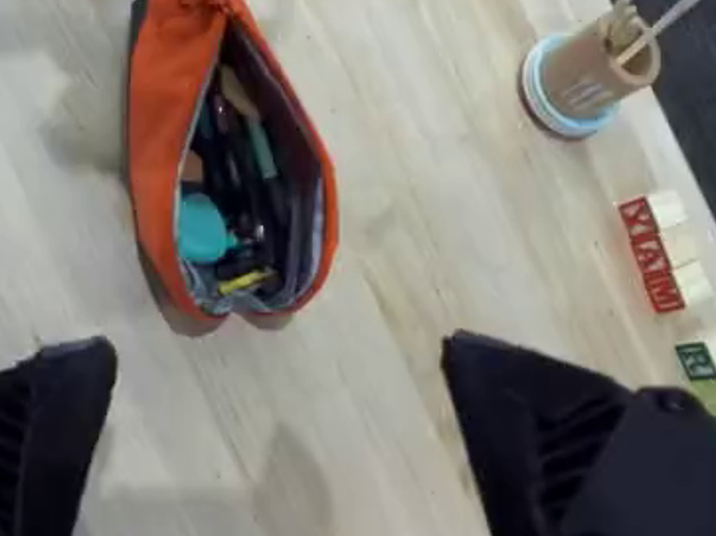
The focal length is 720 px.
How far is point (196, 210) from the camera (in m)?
0.427
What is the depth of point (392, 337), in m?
0.497
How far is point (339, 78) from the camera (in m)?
0.516
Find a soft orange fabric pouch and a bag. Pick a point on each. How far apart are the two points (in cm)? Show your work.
Soft orange fabric pouch: pixel (196, 28), depth ≈ 39.6 cm
Bag: pixel (232, 175), depth ≈ 44.1 cm
Offset across the image ≈ 7.4 cm
Depth offset = 44.1 - 39.6 = 4.5 cm
Distance = √(offset across the image² + depth offset²) = √(7.4² + 4.5²) = 8.7 cm
